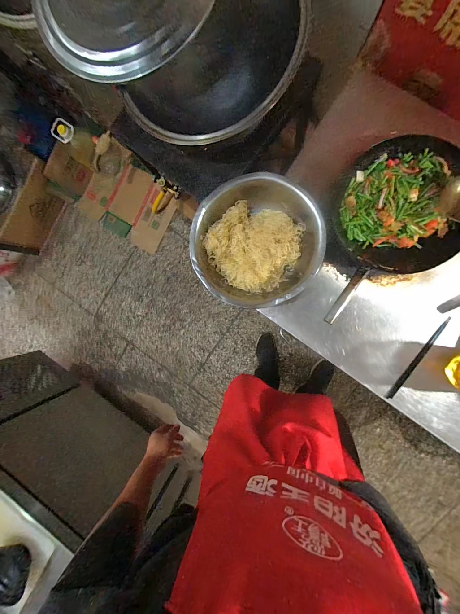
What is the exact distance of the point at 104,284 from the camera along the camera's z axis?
64.57 inches

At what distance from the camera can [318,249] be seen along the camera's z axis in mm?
609

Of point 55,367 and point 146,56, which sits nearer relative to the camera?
point 146,56

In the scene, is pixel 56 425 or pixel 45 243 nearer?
pixel 56 425

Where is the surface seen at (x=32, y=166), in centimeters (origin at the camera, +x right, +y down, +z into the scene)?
(-119.4, -85.0, 152.1)

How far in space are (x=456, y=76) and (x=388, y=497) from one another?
186.1 centimetres

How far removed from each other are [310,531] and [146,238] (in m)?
1.588

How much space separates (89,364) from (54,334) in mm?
328

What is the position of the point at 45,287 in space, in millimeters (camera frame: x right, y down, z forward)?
(-1244, -134, 1696)

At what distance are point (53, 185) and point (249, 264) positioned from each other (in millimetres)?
1712

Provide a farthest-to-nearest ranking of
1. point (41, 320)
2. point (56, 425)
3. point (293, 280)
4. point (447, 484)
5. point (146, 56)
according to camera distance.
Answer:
1. point (41, 320)
2. point (447, 484)
3. point (56, 425)
4. point (146, 56)
5. point (293, 280)

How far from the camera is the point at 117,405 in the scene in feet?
5.021

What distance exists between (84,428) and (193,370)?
0.638 metres

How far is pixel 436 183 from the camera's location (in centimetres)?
57.1

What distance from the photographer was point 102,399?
1462 mm

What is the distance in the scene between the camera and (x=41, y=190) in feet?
5.220

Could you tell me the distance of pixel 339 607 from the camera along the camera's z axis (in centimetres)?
20.4

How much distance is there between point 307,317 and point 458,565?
73.04 inches

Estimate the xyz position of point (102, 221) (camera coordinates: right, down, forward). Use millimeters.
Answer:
(-833, -560, 1643)

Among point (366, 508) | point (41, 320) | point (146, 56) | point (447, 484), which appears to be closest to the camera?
point (366, 508)

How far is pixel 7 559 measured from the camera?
772mm

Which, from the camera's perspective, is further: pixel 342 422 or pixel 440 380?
pixel 342 422

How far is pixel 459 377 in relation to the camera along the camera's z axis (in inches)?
24.68
